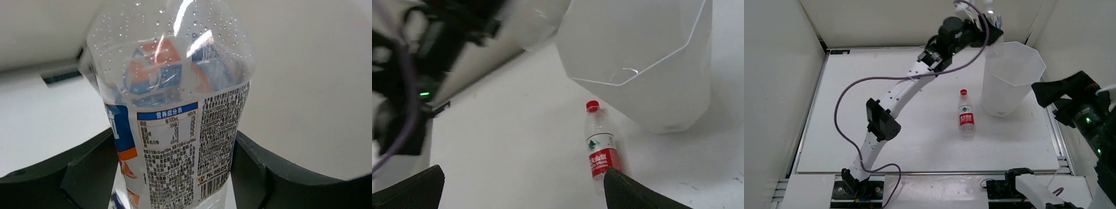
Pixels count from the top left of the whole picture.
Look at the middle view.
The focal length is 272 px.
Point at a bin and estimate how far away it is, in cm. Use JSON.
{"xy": [653, 54], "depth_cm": 52.8}
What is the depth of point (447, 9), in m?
0.325
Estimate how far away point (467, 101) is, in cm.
105.8
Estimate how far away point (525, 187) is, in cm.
75.7
